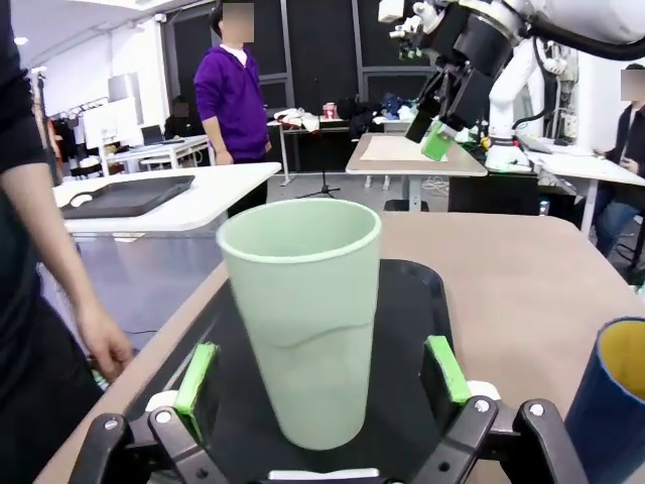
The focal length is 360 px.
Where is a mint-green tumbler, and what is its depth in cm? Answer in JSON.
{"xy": [326, 272], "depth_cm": 16.2}
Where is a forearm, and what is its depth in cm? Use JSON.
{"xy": [25, 184], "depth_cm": 35.1}
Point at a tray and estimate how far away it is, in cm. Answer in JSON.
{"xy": [135, 197], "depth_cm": 89.7}
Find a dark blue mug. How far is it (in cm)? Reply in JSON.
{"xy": [606, 418], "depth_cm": 12.6}
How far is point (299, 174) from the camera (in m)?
4.36
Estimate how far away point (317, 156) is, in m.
4.24
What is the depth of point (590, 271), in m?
0.42
